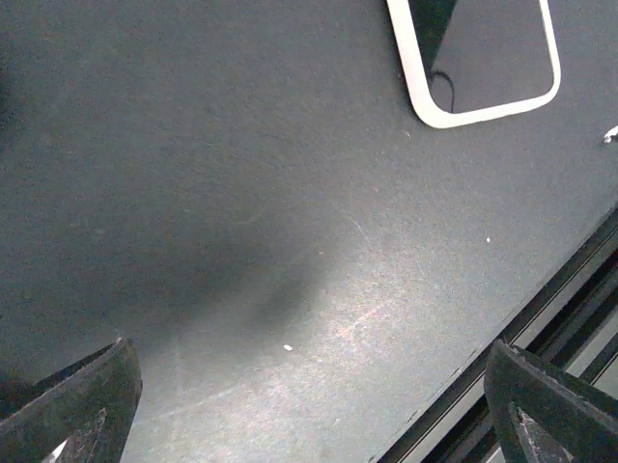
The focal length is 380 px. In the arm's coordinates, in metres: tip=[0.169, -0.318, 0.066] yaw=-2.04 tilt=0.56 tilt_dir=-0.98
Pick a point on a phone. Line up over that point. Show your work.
Phone: pixel (479, 58)
Where the gripper would land: (271, 321)
Offset right in the picture ≈ 0.096 m
Offset up in the picture ≈ 0.117 m
Picture right, in the arm's axes = (cos(yaw), sin(yaw)) = (cos(-2.04), sin(-2.04)) = (-0.452, -0.892)
Picture up, in the arm's axes = (-sin(yaw), cos(yaw)) = (0.892, -0.452)
Move = offset right * picture right + offset up * picture up = 0.096 * (-0.452, -0.892) + 0.117 * (0.892, -0.452) = (0.061, -0.139) m
New position = tip + move = (0.169, -0.318) + (0.061, -0.139) = (0.230, -0.457) m
Distance to move = sqrt(0.061^2 + (-0.139)^2) = 0.152 m
Lined up before the move (within 0.02 m)? 0.152 >= 0.02, so no
